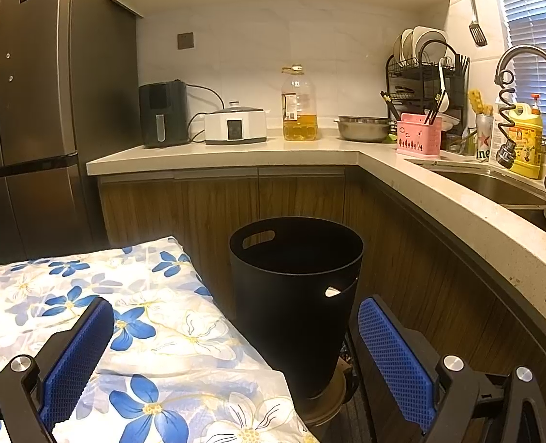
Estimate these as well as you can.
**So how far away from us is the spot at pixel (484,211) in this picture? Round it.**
Looks like 36 centimetres.

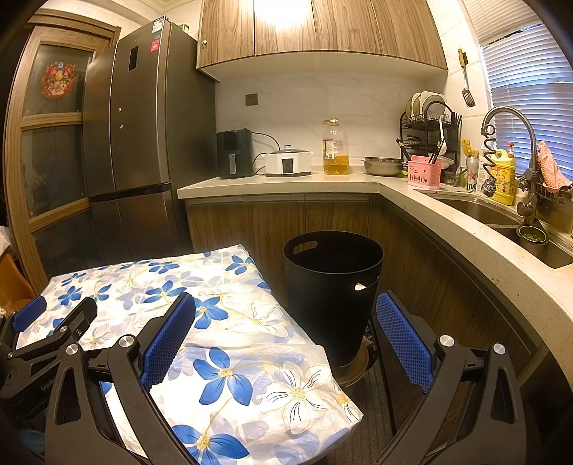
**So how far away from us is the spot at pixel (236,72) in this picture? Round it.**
Looks like 116 centimetres.

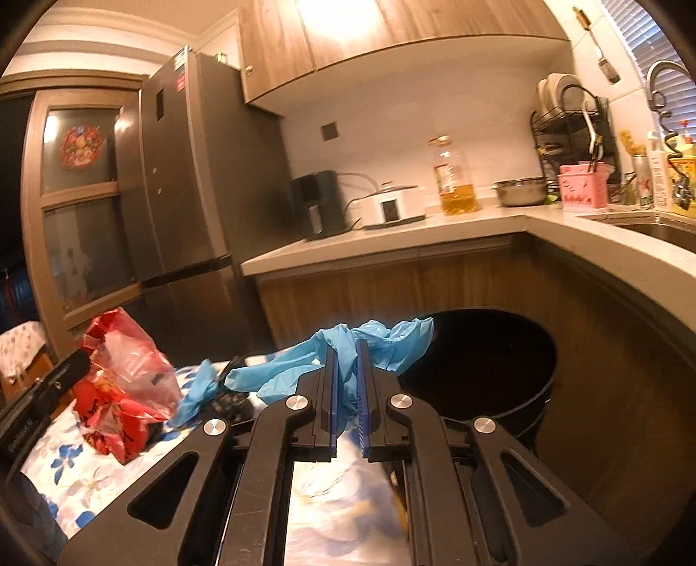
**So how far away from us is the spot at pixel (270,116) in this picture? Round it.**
Looks like 121 centimetres.

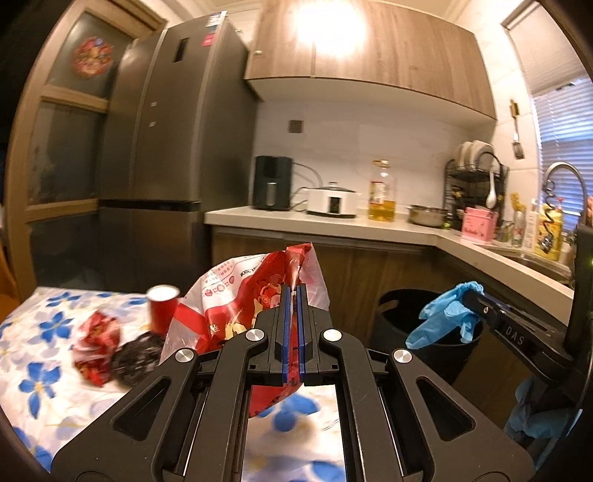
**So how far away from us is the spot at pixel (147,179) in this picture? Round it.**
Looks like 81 centimetres.

